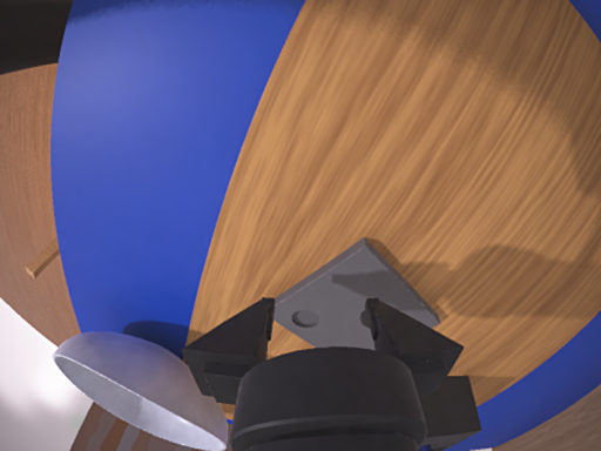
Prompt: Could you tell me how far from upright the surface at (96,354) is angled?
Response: 11 degrees

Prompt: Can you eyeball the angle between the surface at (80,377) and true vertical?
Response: 10 degrees

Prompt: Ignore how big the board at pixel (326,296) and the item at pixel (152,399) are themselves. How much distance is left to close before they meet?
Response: 10.8 centimeters

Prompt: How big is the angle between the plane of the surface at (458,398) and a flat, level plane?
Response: 90 degrees

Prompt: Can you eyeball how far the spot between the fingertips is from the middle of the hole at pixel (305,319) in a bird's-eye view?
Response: 5.1 centimeters

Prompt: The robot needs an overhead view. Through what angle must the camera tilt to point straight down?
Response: 32 degrees

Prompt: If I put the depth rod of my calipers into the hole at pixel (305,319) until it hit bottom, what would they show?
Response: 0.4 centimeters

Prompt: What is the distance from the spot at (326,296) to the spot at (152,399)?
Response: 16.3 centimeters

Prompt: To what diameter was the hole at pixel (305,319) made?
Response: 2.1 centimeters

